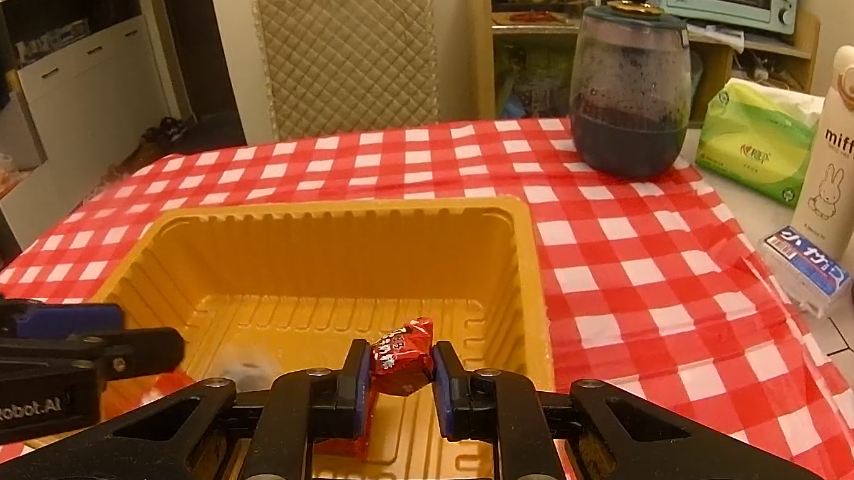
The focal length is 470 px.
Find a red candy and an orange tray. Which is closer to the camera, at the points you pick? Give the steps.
Red candy: at (403, 361), depth ≈ 12.9 cm
Orange tray: at (282, 283), depth ≈ 32.8 cm
Compare the depths: 12.9 < 32.8
Closer: red candy
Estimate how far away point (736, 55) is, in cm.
87.1
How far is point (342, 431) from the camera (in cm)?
8.8
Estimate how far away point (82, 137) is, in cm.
201.0
